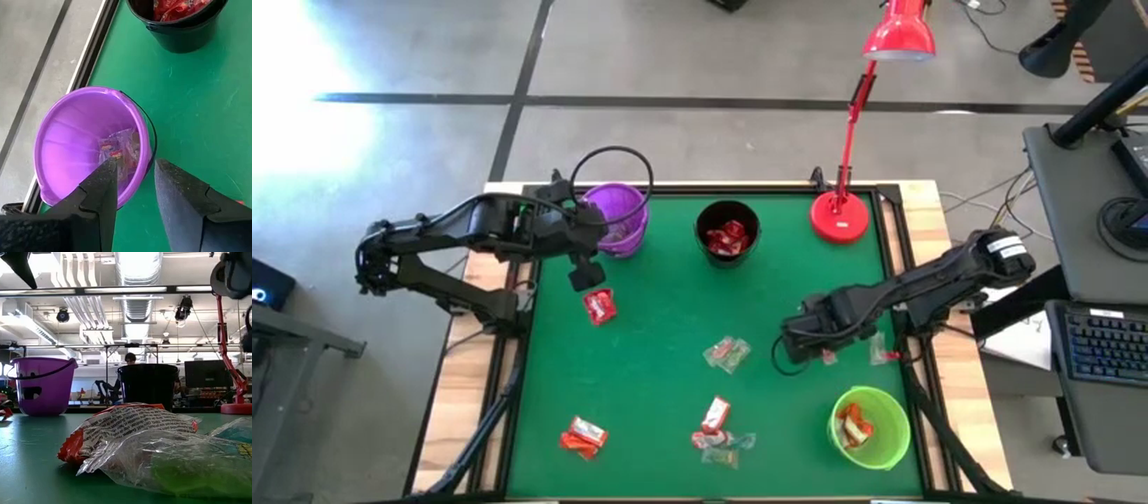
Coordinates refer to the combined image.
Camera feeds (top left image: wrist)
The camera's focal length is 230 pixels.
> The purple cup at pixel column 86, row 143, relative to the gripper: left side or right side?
left
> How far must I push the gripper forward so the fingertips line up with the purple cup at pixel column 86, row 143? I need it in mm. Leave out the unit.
274
